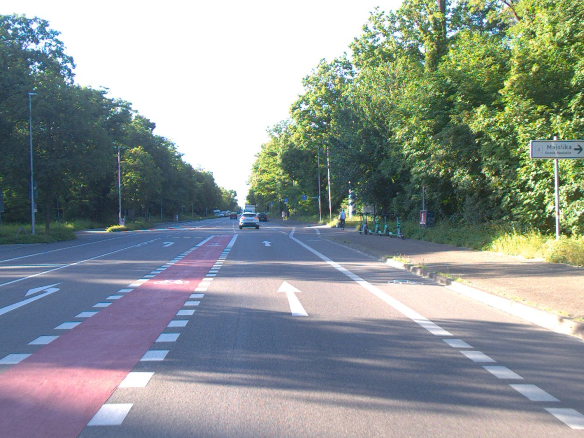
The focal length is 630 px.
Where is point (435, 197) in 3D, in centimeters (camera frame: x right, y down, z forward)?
(683, -96, 3019)

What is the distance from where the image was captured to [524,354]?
23.7 ft

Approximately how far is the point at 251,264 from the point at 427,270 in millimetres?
5273

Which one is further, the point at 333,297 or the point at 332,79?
the point at 332,79

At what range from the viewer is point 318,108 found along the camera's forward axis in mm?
75171

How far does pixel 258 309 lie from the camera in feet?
32.8

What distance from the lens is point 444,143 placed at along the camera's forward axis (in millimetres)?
24004

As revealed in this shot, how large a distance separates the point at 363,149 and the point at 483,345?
104ft

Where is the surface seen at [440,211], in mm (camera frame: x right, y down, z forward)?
(7249, -364, 31046)

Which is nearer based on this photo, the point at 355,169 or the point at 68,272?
the point at 68,272

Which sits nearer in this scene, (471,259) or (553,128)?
(471,259)

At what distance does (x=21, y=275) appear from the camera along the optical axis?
1609 cm

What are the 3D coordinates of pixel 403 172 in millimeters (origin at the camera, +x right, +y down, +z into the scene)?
(5903, -2353, 33607)

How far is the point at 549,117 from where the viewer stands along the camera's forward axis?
23.7 m

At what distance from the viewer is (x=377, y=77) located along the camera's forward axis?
147ft

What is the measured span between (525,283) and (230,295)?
5834 millimetres

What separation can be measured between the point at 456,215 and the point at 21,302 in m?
22.9

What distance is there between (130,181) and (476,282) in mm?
65095

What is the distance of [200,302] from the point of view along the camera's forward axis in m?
10.7

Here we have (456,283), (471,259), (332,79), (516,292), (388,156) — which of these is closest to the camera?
(516,292)

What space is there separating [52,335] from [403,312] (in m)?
5.27

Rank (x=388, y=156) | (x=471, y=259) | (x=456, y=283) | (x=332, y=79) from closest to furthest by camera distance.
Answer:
(x=456, y=283) < (x=471, y=259) < (x=388, y=156) < (x=332, y=79)

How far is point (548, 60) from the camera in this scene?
24235 mm
